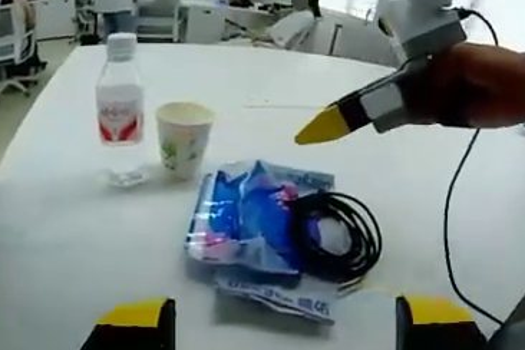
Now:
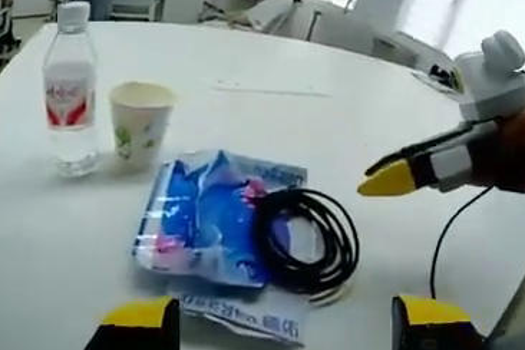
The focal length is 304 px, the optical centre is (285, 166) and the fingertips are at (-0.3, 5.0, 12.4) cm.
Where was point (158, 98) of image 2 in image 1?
[199, 116]
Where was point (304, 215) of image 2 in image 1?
[333, 216]
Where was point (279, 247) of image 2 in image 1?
[311, 242]
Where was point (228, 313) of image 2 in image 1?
[269, 295]
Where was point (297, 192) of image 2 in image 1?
[326, 196]
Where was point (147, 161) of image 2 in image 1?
[190, 172]
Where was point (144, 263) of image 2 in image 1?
[195, 255]
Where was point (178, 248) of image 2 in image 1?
[225, 242]
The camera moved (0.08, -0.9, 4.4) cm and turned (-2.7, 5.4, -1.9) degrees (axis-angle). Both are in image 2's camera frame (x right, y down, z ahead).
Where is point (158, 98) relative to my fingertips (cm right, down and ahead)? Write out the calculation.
In image 1: (199, 116)
Lens distortion: too large to triangulate
Depth ≈ 31.0 cm
Right of the camera ≈ -14.1 cm
Down from the camera ≈ -7.6 cm
From the fingertips = (right, down, depth) − fingertips = (-14.1, -7.6, 31.0) − (-0.3, 5.0, 12.4) = (-13.8, -12.6, 18.6) cm
Would closing now pinch that exact spot? no
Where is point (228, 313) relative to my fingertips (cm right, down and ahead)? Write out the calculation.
In image 1: (269, 295)
Lens distortion: too large to triangulate
Depth ≈ 19.3 cm
Right of the camera ≈ -4.0 cm
Down from the camera ≈ 10.3 cm
From the fingertips = (right, down, depth) − fingertips = (-4.0, 10.3, 19.3) − (-0.3, 5.0, 12.4) = (-3.7, 5.3, 6.9) cm
Would closing now pinch that exact spot? no
